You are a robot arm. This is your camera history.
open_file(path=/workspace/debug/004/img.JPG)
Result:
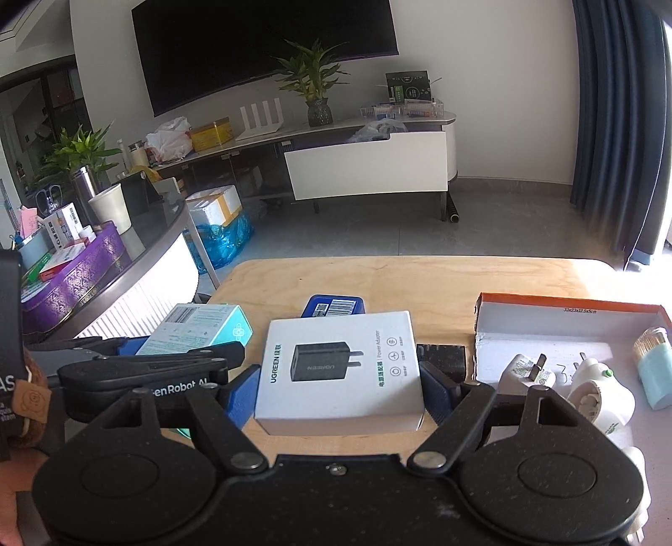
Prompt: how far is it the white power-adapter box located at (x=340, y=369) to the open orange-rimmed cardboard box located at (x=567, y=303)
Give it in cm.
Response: 24.0

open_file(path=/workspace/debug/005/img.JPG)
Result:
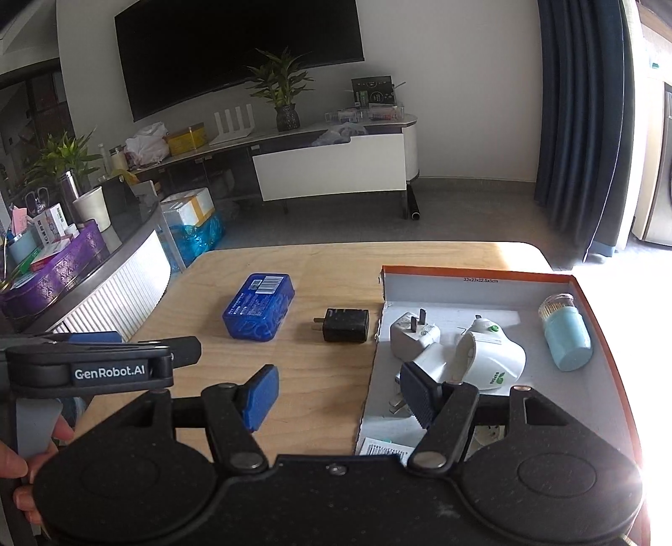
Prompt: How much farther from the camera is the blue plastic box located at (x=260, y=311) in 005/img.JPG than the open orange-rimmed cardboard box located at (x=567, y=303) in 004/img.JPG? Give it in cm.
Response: 8.8

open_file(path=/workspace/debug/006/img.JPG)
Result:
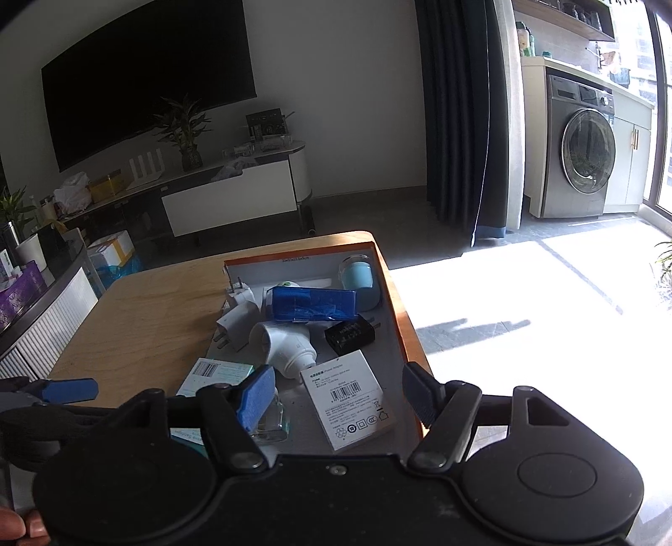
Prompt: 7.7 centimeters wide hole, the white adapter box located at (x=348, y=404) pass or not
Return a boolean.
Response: True

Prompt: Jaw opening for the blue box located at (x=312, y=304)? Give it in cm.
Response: 3.4

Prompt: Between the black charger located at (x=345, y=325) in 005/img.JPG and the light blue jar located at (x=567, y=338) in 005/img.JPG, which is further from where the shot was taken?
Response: black charger

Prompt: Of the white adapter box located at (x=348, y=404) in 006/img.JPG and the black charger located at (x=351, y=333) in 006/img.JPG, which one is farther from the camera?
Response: black charger

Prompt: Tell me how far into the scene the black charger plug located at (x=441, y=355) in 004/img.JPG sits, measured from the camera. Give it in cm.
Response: 24.7

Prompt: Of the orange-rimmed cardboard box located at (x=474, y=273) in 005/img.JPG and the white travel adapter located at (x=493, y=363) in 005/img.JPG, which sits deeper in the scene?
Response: orange-rimmed cardboard box

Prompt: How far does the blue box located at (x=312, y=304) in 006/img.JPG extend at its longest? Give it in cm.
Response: 10.2

